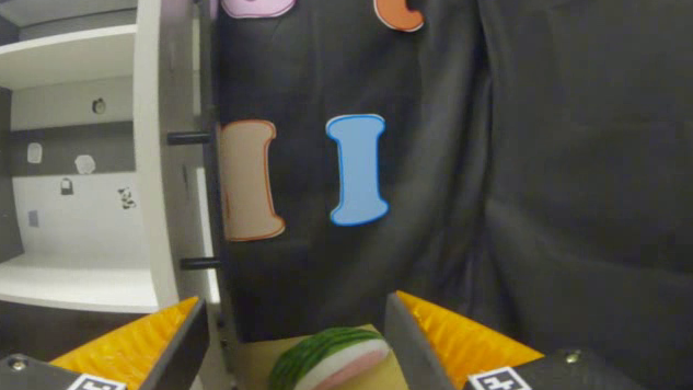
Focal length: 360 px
> depth from camera for the watermelon slice at x=328, y=362
Measure in cm.
68.1
> depth from camera for the surface at x=343, y=343
Measure in cm.
74.3
> depth from camera for the surface at x=196, y=336
Measure in cm.
12.8
> depth from camera for the surface at x=354, y=6
Measure in cm.
81.1
